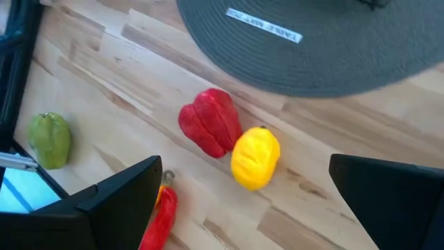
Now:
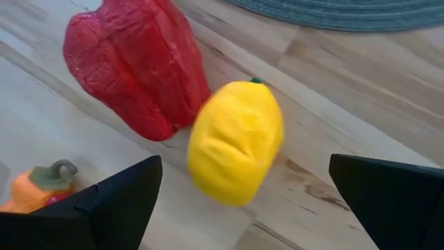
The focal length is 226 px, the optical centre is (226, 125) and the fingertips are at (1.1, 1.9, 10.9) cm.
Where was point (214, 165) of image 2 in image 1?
[242, 168]
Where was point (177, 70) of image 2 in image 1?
[225, 126]
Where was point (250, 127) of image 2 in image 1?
[258, 150]
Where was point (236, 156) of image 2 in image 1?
[252, 163]
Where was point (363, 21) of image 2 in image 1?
[320, 92]
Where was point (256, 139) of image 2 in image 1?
[261, 155]
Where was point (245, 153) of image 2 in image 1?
[256, 162]
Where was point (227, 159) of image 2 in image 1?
[248, 165]
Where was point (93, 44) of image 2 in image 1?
[190, 117]
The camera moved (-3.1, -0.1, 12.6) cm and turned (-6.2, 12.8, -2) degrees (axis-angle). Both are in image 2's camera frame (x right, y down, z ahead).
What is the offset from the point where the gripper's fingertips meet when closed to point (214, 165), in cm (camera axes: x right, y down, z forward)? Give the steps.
Same point in image 1: (242, 168)
Lens distortion: small
With the camera's turn undone = (242, 168) rotated by (6.2, -12.8, 2) degrees = (190, 143)
Shift in x = 190 - 214 = -24 px
Pixels from centre = 190 - 226 = -36 px
Depth = (focal length * move right - pixels from centre * move ahead) / shift = (226 * (-3.1) - (-36) * 12.6) / (-24) = (-700.6 - (-453.6)) / (-24) = -247 / (-24) = 10.3 cm
Right of the camera = (x - centre x) * depth / focal length = (214 - 226) * 10.3 / 226 = -0.5 cm
Down from the camera = (y - centre y) * depth / focal length = (165 - 125) * 10.3 / 226 = 1.8 cm
Offset = (right, down, depth) - fingertips = (-0.5, 1.8, 10.3) - (1.1, 1.9, 10.9) = (-1.6, -0.1, -0.6) cm
Is that point where the fingertips would close? yes
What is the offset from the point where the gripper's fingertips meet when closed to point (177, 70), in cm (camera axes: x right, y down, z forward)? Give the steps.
Same point in image 1: (225, 126)
Lens distortion: small
With the camera's turn undone = (225, 126) rotated by (6.2, -12.8, 2) degrees = (174, 100)
Shift in y = 100 - 70 = 30 px
Pixels from centre = 100 - 125 = -25 px
Depth = (focal length * move down - pixels from centre * move ahead) / shift = (226 * (-0.1) - (-25) * 12.6) / 30 = (-22.6 - (-315)) / 30 = 292.4 / 30 = 9.7 cm
Right of the camera = (x - centre x) * depth / focal length = (177 - 226) * 9.7 / 226 = -2.1 cm
Down from the camera = (y - centre y) * depth / focal length = (70 - 125) * 9.7 / 226 = -2.4 cm
Offset = (right, down, depth) - fingertips = (-2.1, -2.4, 9.7) - (1.1, 1.9, 10.9) = (-3.2, -4.3, -1.2) cm
Is that point where the fingertips would close? no
